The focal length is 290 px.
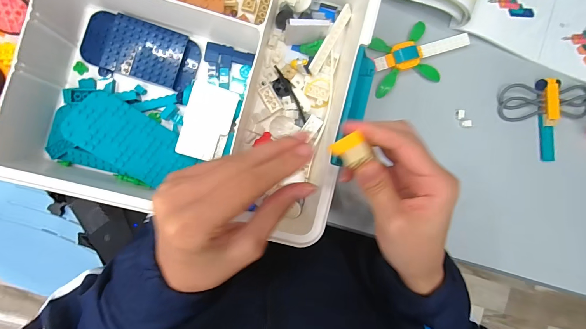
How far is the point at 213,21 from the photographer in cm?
33.9

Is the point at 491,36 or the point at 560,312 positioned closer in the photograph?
the point at 491,36

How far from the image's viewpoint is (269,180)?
6.70 inches

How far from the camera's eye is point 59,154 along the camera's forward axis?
12.81 inches

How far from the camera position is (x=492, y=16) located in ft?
1.260

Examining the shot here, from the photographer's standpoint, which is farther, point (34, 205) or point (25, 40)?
point (34, 205)

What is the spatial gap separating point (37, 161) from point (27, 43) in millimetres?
119

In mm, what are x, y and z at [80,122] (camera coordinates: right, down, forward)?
(-214, -43, 301)

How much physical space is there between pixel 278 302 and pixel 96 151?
0.768ft

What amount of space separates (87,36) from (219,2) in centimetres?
15.2

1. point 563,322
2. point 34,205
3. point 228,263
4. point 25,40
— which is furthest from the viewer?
point 563,322

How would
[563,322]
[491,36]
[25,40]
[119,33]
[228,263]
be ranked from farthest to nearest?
[563,322], [491,36], [119,33], [25,40], [228,263]

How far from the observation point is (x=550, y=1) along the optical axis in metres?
0.400

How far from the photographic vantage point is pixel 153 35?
1.084 feet

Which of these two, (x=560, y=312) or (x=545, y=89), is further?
(x=560, y=312)

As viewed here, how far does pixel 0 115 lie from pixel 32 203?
41.4 cm

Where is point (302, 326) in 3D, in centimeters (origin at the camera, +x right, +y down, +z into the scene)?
(0.8, 12.7, 23.2)

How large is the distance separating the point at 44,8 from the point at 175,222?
0.279 meters

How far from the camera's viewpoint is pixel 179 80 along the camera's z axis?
336mm

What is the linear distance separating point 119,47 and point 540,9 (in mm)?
539

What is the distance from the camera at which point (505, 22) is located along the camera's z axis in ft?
1.268

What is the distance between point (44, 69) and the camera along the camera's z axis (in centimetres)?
30.0

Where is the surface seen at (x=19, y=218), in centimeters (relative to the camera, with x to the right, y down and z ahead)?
(-53.7, 10.6, 58.6)
